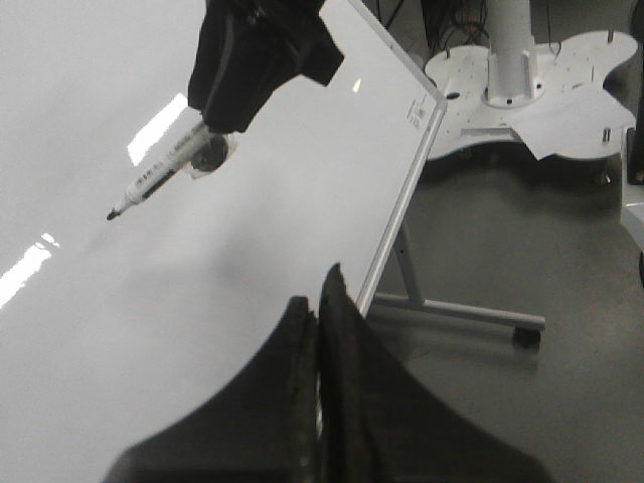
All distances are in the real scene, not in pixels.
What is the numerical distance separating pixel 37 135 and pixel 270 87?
0.660ft

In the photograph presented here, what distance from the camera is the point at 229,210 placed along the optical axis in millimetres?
465

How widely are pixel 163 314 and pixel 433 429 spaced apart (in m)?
0.36

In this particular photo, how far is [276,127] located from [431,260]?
1.11 m

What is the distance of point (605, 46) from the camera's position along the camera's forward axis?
6.196 ft

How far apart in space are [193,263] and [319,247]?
13.9 cm

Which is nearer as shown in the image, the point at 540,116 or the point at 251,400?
the point at 251,400

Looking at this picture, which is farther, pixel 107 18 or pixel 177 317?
pixel 107 18

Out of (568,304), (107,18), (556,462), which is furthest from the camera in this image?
(568,304)

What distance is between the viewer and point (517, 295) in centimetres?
136.6

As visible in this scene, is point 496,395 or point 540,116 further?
point 540,116

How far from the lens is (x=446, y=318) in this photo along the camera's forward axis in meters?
1.37

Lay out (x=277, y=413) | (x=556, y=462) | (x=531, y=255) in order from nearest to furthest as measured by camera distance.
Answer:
(x=277, y=413) < (x=556, y=462) < (x=531, y=255)

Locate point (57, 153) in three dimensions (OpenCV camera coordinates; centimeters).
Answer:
(-20.8, -5.2, 39.0)

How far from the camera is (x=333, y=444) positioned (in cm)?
8.9

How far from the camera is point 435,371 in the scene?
1.26 m

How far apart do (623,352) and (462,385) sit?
384 mm

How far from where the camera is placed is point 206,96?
1.037 ft

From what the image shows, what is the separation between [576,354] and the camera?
120.2 cm

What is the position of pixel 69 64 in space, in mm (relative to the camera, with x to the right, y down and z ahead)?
(-212, -129, 417)

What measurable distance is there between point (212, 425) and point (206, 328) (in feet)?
1.20

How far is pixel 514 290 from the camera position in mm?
1382

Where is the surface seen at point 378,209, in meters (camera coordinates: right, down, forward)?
(0.067, -0.011, 0.591)
